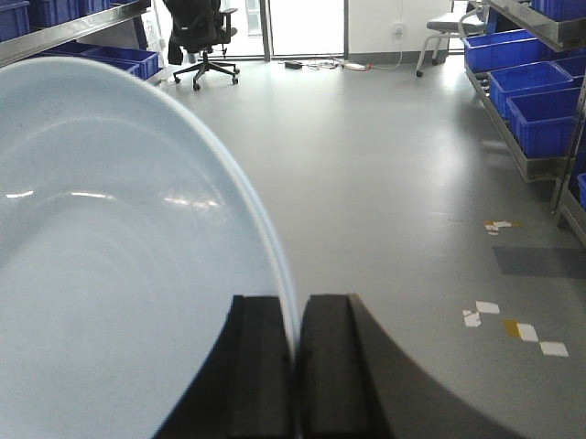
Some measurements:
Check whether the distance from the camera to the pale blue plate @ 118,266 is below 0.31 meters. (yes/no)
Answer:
Yes.
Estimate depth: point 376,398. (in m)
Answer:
Around 0.073 meters.
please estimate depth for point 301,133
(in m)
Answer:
Close to 3.002 meters.
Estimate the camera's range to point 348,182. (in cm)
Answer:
Approximately 234.2 centimeters.
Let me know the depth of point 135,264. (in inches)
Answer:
Roughly 6.0 inches.
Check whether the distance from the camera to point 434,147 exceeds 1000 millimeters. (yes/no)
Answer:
Yes.
